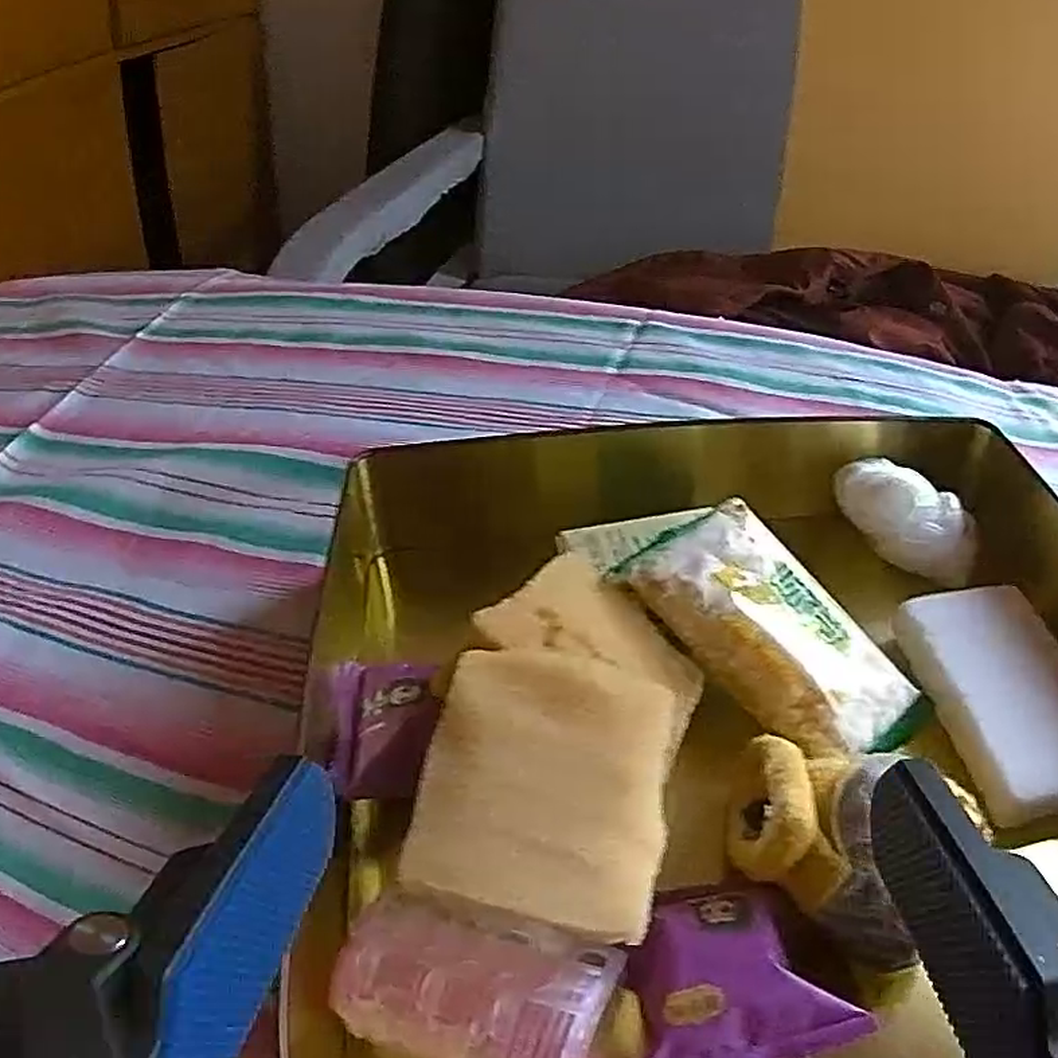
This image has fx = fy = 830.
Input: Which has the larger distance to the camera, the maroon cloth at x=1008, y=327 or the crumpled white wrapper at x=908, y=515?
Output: The maroon cloth.
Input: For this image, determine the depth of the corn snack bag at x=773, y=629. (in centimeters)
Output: 25.7 centimeters.
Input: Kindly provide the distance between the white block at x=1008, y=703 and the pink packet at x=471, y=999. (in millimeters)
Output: 200 millimeters.
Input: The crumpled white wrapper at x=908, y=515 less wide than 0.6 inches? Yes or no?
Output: No.
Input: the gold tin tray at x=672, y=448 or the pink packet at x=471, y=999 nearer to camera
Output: The pink packet.
